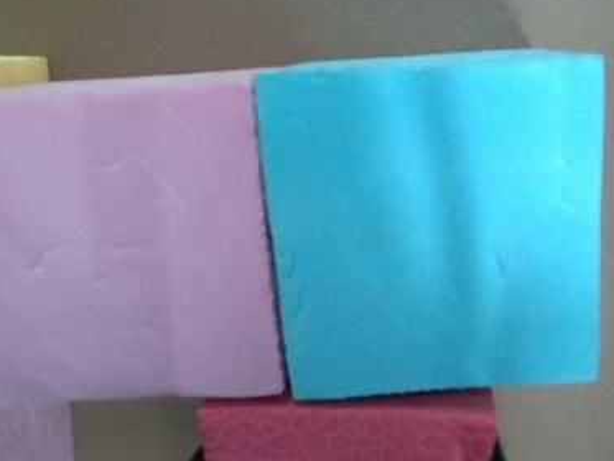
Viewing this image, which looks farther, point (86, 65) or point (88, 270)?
point (86, 65)

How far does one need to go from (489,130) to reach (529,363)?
0.143 feet

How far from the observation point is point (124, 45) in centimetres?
16.6

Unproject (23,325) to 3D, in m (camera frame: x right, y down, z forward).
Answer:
(-0.051, 0.017, 0.124)

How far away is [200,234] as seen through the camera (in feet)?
0.379

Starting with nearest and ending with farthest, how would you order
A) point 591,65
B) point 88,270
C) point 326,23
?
point 591,65 → point 88,270 → point 326,23

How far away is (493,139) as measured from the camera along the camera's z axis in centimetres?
10.4

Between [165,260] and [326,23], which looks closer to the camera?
[165,260]

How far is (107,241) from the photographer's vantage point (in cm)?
11.8

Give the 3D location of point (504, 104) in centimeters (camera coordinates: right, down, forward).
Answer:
(3.3, -2.1, 10.3)

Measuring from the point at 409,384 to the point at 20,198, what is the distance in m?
0.076

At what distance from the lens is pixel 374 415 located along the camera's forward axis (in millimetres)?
124

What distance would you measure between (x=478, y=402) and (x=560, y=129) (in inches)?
2.26

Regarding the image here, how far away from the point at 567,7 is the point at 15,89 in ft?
0.400

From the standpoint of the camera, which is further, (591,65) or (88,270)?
(88,270)

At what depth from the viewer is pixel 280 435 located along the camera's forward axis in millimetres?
128

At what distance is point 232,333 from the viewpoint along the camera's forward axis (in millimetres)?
120

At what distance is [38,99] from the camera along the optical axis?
0.114 meters

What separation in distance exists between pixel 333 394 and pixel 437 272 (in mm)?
31

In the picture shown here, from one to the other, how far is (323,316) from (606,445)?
0.383 ft

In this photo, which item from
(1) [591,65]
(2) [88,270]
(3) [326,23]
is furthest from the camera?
(3) [326,23]

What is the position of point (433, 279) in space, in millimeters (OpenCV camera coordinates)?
(23, 9, 111)

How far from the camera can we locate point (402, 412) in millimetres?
124
